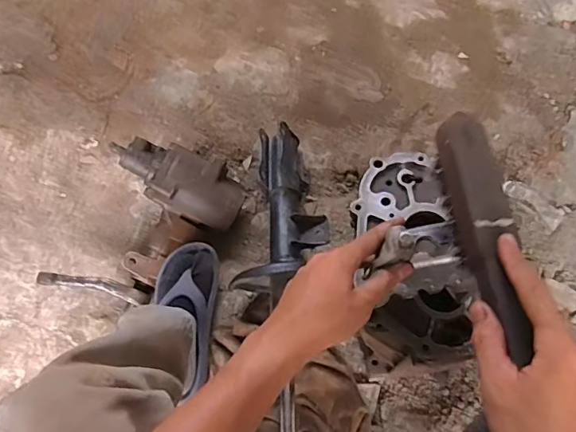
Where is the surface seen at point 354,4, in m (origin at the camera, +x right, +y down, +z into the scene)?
(0.150, -0.478, 1.100)

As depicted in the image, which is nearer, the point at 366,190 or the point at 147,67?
the point at 366,190

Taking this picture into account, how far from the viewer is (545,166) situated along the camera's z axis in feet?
3.025

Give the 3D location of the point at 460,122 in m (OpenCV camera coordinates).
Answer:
(0.132, -0.071, 0.368)

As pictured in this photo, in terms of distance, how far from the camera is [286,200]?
2.788ft

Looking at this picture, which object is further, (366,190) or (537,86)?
(537,86)

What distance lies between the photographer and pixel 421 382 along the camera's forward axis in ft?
2.595

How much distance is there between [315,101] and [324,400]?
1.902 feet

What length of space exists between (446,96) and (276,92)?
1.153ft

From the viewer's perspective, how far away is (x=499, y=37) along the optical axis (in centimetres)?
104.4

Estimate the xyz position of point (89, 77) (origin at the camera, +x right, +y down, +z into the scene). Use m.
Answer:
(-0.434, -0.303, 1.080)

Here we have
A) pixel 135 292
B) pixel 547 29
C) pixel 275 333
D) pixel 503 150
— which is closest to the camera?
pixel 275 333

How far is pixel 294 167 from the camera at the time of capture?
0.889 metres

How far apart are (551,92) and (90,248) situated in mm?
954

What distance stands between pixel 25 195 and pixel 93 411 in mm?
753

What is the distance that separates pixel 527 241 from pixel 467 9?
54.6cm

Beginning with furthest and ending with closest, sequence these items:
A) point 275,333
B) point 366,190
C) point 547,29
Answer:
point 547,29 > point 366,190 > point 275,333

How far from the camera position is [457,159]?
35.9 centimetres

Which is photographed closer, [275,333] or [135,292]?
[275,333]

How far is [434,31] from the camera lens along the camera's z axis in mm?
1063

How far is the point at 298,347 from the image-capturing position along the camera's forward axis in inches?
13.82

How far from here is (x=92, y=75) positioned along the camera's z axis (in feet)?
3.552

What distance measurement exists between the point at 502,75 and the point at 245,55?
0.543m
